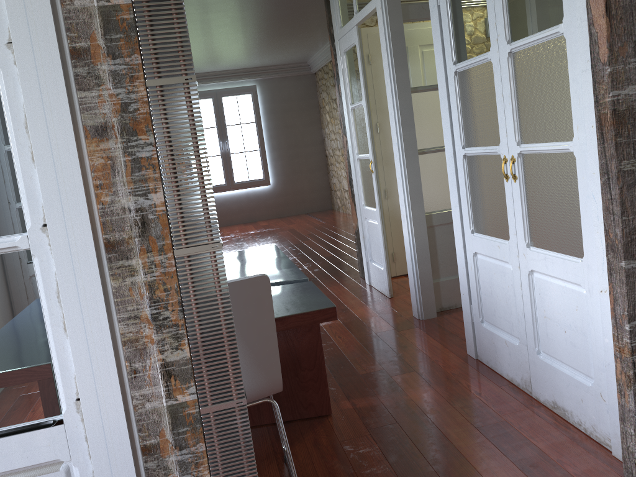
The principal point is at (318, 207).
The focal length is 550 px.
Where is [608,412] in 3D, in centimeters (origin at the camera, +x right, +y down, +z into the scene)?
(109, 77, 207)

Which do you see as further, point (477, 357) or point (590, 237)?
point (477, 357)

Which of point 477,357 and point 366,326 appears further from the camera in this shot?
point 366,326

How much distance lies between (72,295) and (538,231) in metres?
1.86

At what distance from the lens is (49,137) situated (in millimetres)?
1255

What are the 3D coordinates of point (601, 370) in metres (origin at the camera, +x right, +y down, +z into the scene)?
(1.07, 0.61, 2.07)

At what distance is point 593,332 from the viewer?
2083 millimetres

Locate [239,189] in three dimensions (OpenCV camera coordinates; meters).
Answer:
(-1.55, -0.37, 10.86)

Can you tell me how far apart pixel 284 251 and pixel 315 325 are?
4697 millimetres

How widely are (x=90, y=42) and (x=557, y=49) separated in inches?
64.6

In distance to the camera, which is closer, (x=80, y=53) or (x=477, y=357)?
(x=80, y=53)

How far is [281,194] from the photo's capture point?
439 inches

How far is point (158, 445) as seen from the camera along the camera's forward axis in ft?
4.43

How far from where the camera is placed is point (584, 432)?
2.23m

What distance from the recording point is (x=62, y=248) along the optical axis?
1.28m

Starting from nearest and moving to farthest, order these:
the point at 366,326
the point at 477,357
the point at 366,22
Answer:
1. the point at 477,357
2. the point at 366,326
3. the point at 366,22

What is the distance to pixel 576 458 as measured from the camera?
2.08 meters

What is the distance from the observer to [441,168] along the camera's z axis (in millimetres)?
3919

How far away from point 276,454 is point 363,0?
3125mm

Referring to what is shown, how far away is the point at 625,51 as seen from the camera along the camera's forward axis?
1.44 m

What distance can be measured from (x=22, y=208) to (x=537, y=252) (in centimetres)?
196

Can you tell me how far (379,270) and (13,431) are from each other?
355cm

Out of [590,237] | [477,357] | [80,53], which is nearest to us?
[80,53]
